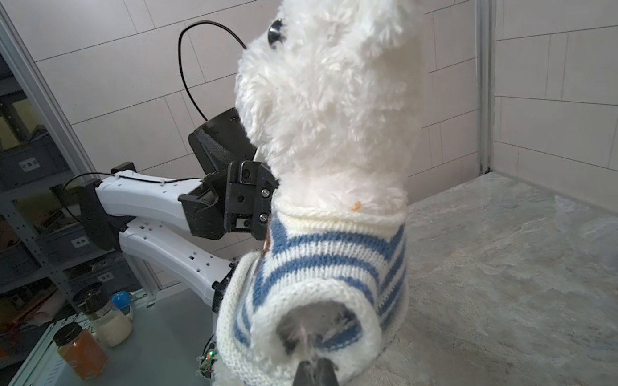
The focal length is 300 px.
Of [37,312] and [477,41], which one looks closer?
[477,41]

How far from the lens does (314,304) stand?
0.12 m

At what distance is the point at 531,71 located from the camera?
72.7cm

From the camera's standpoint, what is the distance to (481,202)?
0.76 meters

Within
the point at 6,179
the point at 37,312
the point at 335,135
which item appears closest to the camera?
the point at 335,135

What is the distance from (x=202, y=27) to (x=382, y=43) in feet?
2.17

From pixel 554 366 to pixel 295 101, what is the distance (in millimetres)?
494

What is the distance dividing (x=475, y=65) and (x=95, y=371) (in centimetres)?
112.6

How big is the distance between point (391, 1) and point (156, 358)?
693mm

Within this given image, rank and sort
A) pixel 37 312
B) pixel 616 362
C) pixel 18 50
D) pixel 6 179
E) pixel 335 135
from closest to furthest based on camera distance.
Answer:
1. pixel 335 135
2. pixel 616 362
3. pixel 18 50
4. pixel 6 179
5. pixel 37 312

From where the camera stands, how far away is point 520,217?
67.7 cm

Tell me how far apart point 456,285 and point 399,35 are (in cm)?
54.5

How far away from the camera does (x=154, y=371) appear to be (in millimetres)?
561

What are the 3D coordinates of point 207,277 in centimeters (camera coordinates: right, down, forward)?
(-16.2, 12.7, 47.6)

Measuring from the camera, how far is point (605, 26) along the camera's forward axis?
0.57 metres

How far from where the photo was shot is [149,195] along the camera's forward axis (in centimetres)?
42.4

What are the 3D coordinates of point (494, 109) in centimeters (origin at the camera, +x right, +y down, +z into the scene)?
(52.2, -21.5, 85.5)

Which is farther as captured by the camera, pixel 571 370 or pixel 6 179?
pixel 6 179

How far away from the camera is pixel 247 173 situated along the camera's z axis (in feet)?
0.92

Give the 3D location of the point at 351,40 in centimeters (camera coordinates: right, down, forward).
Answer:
(1.8, -6.0, 13.0)

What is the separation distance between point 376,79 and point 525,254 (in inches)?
24.25

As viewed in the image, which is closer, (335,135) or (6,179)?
(335,135)

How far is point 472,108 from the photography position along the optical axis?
87.9 cm
